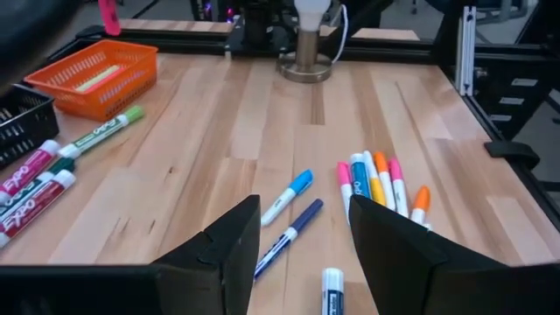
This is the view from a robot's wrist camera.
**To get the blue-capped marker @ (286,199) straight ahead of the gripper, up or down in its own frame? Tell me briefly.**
Go down.

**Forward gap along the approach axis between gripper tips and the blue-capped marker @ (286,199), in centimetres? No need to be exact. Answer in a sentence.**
In the gripper's forward direction, the gap from the tips to the blue-capped marker @ (286,199) measures 17 centimetres.

